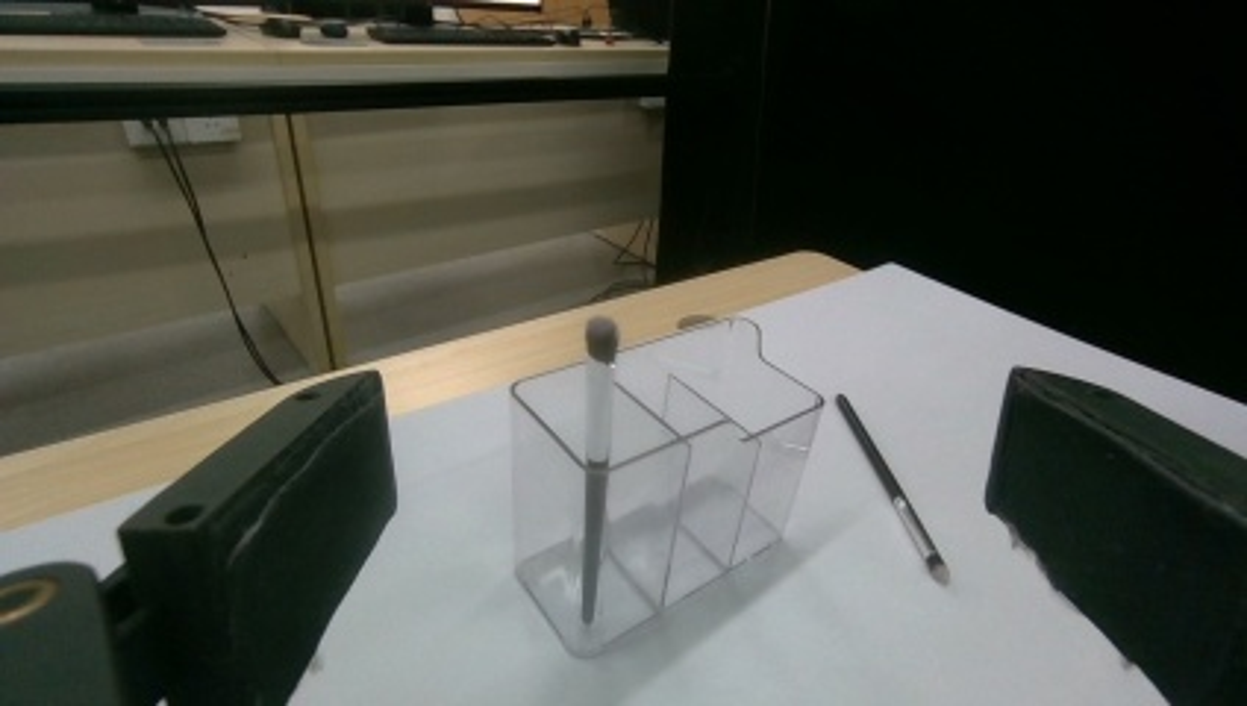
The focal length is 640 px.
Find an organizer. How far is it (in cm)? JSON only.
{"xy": [680, 513], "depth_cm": 24.6}
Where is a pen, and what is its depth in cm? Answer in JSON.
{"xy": [927, 551], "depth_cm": 32.0}
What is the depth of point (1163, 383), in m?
0.49
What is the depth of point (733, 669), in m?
0.26
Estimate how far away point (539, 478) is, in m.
0.24
